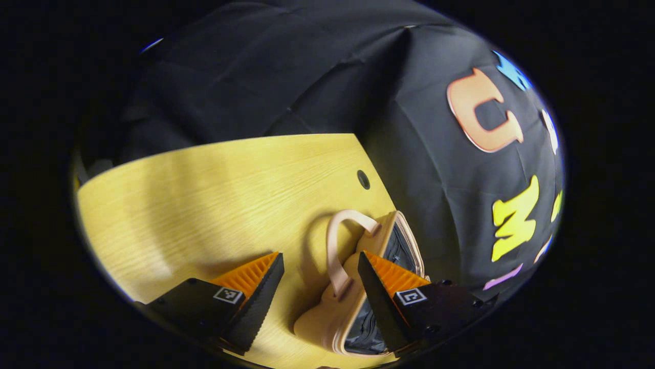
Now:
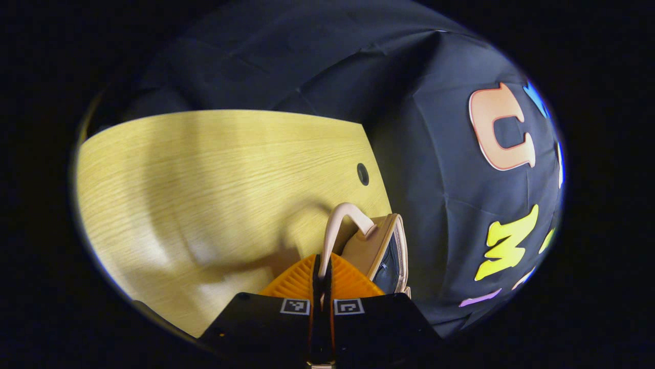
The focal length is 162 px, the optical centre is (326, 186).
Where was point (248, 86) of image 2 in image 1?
[240, 110]
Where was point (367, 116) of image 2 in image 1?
[357, 124]
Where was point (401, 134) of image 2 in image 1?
[391, 136]
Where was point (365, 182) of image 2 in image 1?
[367, 187]
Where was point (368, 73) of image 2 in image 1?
[350, 83]
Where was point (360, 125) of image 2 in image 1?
[352, 134]
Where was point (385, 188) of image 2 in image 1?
[386, 189]
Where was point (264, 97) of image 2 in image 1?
[258, 119]
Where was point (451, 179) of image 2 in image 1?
[445, 169]
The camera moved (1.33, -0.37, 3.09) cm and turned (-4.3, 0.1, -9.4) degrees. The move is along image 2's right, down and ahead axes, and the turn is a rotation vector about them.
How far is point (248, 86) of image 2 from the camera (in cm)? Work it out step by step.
In image 1: (240, 110)
Lens distortion: too large to triangulate
Estimated depth: about 37.1 cm
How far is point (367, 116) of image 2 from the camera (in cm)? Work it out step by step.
In image 1: (357, 124)
Lens distortion: too large to triangulate
Estimated depth: about 41.6 cm
